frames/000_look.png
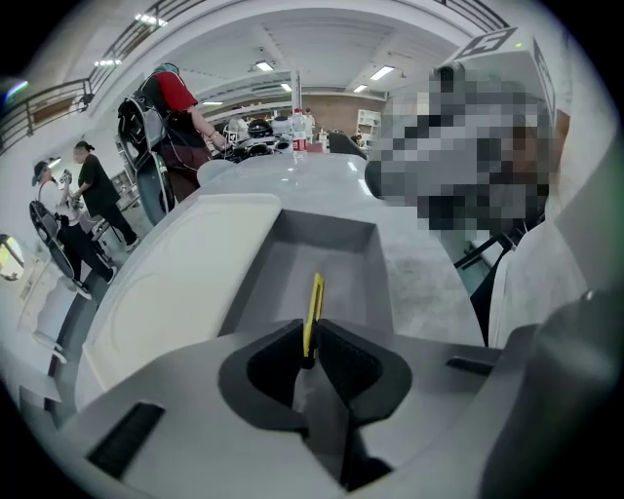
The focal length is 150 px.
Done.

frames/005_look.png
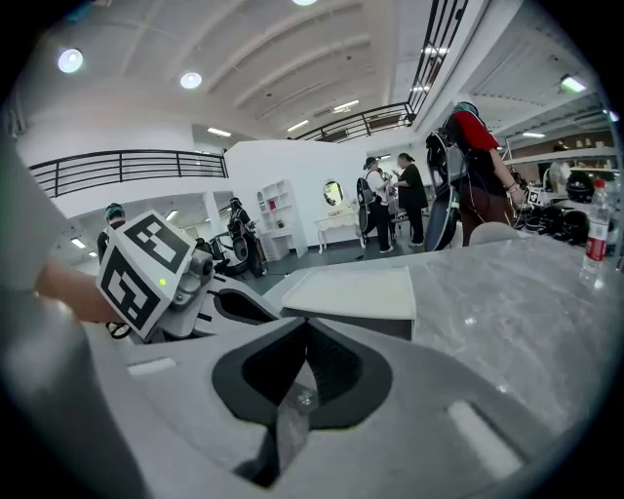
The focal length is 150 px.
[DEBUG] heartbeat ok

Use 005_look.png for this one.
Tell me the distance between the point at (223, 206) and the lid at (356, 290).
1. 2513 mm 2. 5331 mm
2.
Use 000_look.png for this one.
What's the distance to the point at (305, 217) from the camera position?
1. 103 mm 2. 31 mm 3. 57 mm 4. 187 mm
4.
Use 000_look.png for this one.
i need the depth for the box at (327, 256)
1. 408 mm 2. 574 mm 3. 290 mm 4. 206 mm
4.
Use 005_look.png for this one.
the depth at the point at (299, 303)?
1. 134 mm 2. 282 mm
2.
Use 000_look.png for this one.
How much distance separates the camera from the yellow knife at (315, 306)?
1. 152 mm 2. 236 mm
1.
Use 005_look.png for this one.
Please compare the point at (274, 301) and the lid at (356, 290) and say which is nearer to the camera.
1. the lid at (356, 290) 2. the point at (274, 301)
1.
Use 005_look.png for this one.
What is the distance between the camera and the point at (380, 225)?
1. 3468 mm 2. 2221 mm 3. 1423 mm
2.
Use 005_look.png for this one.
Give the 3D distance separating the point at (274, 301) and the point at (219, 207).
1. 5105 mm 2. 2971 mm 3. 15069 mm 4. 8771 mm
1.
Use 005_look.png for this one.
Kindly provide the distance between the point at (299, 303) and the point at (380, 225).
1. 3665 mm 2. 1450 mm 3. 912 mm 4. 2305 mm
4.
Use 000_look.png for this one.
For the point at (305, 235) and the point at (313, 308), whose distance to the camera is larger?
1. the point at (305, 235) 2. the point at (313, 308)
1.
